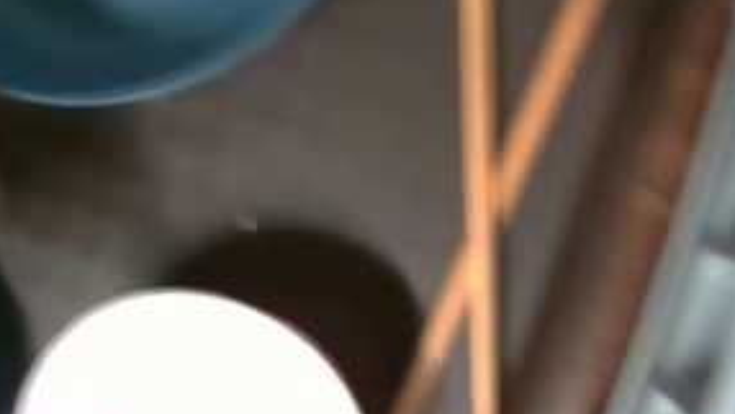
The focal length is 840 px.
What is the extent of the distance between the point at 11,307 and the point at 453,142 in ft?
0.59

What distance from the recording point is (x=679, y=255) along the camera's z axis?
0.792 ft

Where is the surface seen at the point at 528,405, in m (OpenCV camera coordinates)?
(0.054, 0.067, 0.287)

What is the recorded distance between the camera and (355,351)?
0.979 ft

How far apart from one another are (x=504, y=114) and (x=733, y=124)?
3.01 inches

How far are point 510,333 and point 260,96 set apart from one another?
121 millimetres

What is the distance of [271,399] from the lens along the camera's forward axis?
291 mm

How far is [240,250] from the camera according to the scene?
0.997 ft

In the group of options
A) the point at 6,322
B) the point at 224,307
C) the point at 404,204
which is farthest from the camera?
the point at 6,322

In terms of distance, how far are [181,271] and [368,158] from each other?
82mm

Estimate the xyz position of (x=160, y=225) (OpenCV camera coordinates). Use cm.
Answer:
(-7.7, 0.7, 30.8)

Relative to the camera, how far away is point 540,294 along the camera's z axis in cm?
28.6

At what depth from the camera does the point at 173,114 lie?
0.31m

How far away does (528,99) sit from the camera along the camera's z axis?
0.28 meters

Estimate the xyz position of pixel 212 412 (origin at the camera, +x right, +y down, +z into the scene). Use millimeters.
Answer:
(-55, 72, 293)

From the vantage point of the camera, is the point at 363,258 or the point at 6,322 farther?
the point at 6,322

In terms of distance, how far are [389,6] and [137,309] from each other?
0.456 feet

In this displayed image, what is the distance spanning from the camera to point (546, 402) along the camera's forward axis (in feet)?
0.94

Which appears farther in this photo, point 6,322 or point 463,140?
point 6,322

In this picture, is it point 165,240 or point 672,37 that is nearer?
point 672,37

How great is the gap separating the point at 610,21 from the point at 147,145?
17.0cm

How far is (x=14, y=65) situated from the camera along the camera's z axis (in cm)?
27.6

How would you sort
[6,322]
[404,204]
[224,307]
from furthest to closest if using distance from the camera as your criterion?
[6,322] > [404,204] > [224,307]
